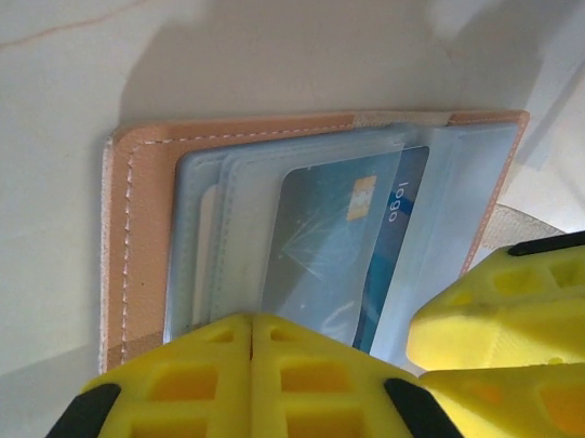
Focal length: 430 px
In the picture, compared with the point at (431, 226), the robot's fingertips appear lower.
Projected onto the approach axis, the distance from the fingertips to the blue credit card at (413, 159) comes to 1.7in.
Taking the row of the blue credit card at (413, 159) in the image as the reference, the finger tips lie below it.
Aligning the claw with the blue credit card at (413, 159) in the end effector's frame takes 1.8in right and 0.9in up.
